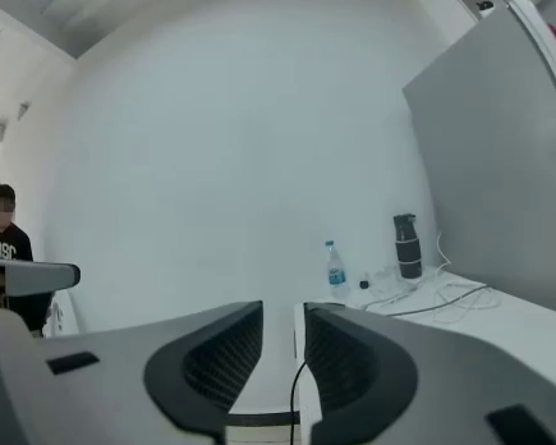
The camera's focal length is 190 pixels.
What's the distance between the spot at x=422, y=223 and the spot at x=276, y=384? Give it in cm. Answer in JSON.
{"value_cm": 99.1}
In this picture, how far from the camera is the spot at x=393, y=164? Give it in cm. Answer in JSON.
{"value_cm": 70.8}
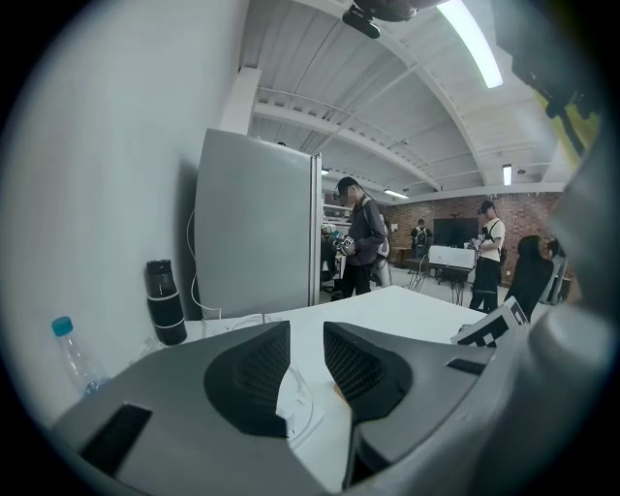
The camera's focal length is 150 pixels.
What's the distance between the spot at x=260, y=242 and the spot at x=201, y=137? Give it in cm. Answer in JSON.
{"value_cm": 72.5}
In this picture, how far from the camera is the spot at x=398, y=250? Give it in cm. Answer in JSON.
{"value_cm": 461.1}
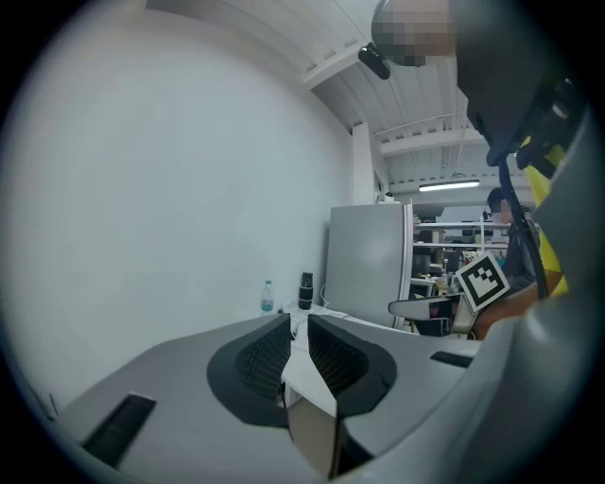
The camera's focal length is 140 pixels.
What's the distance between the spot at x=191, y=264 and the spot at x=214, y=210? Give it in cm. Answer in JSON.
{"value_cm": 25.2}
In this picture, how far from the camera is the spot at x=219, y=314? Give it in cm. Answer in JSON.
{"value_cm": 57.7}
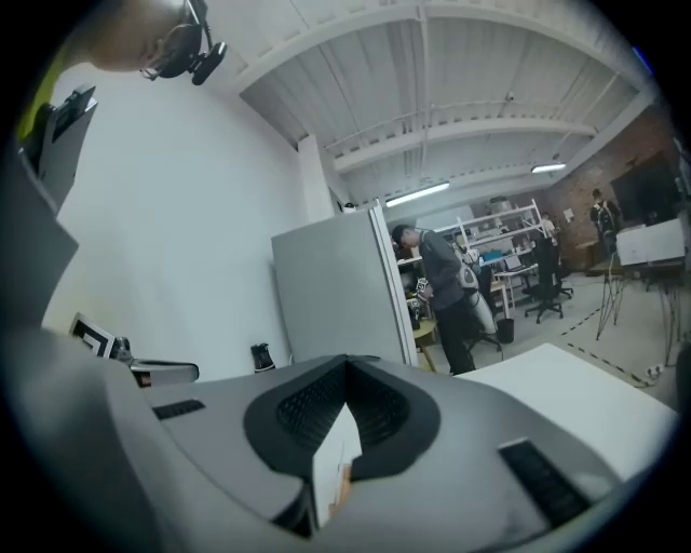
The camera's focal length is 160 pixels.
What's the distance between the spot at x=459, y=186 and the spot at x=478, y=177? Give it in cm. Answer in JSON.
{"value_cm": 54.8}
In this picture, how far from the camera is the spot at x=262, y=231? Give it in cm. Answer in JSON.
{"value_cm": 87.1}
